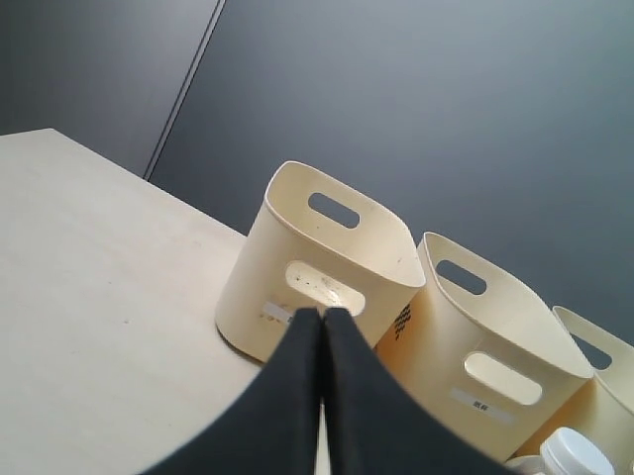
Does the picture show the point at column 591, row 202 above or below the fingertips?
above
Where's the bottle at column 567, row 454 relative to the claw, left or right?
right
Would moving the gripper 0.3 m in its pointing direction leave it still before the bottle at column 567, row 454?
no
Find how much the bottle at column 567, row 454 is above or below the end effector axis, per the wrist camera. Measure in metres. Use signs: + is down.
0.169
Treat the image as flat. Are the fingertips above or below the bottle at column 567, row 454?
above
